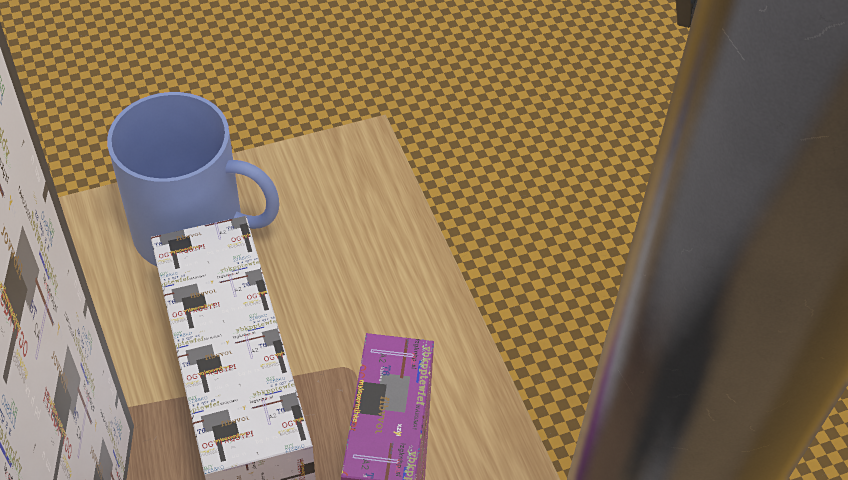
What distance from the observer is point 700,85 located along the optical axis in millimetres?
273

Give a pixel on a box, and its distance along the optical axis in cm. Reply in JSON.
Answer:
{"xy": [232, 355], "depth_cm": 81.5}

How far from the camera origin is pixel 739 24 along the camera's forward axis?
25.0cm

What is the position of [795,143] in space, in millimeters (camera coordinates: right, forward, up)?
(78, 256, 20)

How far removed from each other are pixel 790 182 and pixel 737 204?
0.018m

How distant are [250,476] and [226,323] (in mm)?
108

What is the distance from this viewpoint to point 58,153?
2213mm

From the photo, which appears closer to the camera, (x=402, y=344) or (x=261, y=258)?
(x=402, y=344)

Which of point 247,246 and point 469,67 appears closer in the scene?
point 247,246

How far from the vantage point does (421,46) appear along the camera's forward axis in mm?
2407

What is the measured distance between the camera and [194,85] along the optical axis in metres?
2.325

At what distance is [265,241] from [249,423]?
210 millimetres

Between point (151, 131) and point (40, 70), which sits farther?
point (40, 70)

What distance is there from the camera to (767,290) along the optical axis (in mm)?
296

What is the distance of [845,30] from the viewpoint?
0.228 meters

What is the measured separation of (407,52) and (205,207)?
1.549 m

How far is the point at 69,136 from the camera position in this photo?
2238 mm

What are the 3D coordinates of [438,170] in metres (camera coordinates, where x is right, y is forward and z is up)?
(0.026, 2.215, 0.126)
